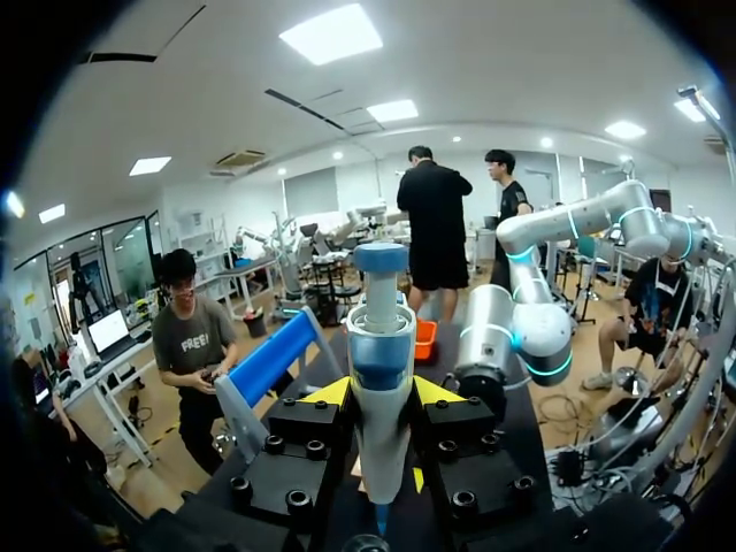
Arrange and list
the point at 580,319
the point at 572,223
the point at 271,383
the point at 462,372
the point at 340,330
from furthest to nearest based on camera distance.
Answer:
1. the point at 580,319
2. the point at 340,330
3. the point at 572,223
4. the point at 271,383
5. the point at 462,372

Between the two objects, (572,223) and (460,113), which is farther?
(460,113)

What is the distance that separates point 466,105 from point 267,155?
11.079 ft

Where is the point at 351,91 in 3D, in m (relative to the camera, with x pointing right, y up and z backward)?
(-0.307, 2.100, -1.970)

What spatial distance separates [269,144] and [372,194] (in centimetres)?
279.6

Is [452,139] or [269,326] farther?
[452,139]

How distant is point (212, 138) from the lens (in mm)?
2133

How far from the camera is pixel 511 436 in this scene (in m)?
0.409

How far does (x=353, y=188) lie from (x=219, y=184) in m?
3.152

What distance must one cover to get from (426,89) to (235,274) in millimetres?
3296

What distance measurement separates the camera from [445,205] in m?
1.547

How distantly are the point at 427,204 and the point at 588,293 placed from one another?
2014 millimetres

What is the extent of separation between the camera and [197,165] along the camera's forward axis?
277.5cm

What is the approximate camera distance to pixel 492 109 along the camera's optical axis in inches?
96.06

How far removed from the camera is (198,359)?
0.824 meters

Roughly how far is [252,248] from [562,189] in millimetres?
7271

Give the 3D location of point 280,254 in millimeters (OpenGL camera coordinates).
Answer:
(-1278, 427, -2924)

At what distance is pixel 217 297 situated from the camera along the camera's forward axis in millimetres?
4067

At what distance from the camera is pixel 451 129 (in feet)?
10.474

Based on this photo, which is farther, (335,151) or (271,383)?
(335,151)

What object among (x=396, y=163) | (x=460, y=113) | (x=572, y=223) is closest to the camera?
(x=572, y=223)

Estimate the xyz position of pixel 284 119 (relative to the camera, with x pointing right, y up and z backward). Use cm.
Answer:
(-118.6, 210.3, -233.1)

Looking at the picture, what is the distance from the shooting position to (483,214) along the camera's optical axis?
4.840 meters
